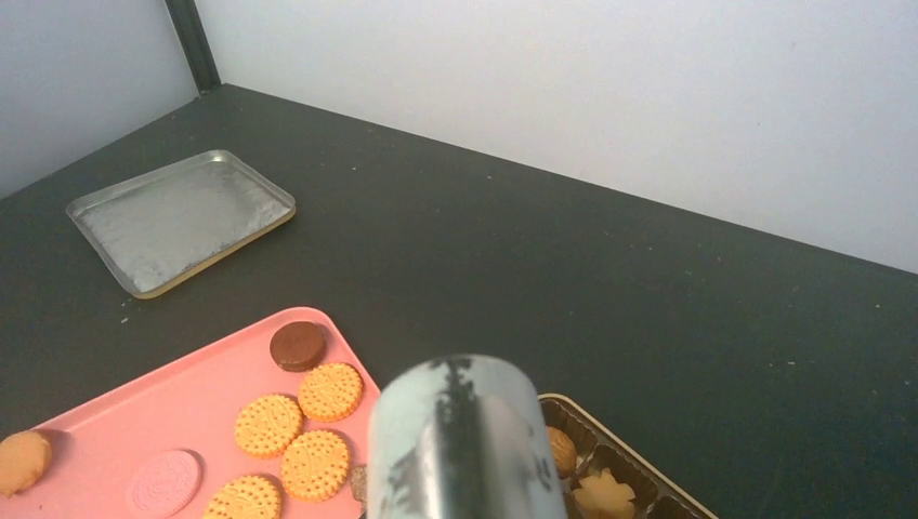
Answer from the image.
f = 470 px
How much jaw opening does the brown cookie seen at (298, 341) require, in m? Round it. Digits only. 0.04
From where this photo was taken, how far away is the pink tray seen at (170, 410), in m? Round it. Digits only. 0.35
